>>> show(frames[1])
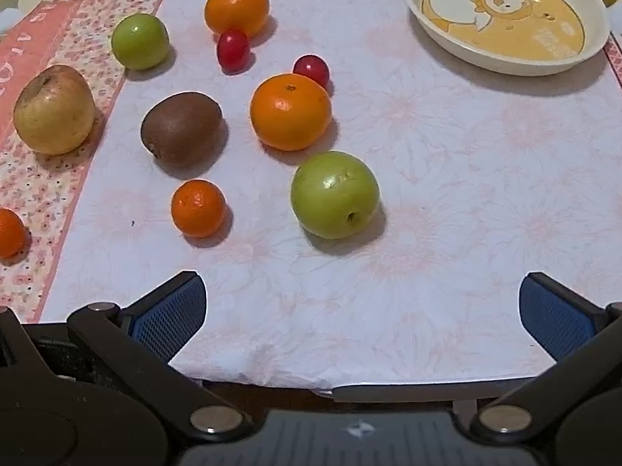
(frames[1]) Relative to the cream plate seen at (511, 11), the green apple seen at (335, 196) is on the left in the image.
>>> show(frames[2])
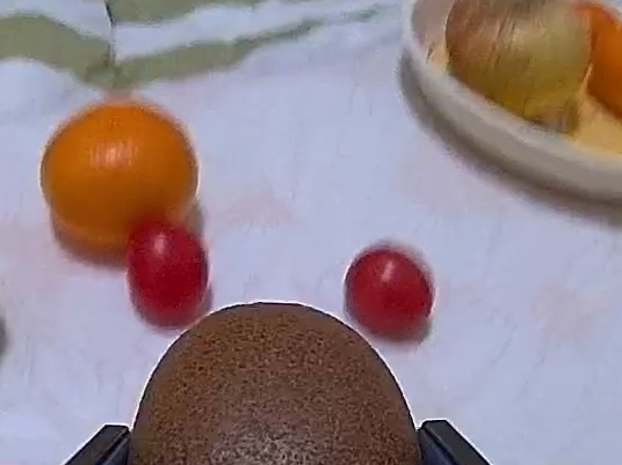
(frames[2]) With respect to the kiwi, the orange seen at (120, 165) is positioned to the left in the frame.
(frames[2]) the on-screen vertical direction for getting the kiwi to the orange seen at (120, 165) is up
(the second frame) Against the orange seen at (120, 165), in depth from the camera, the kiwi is closer.
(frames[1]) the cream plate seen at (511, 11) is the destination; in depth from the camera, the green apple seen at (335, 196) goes farther
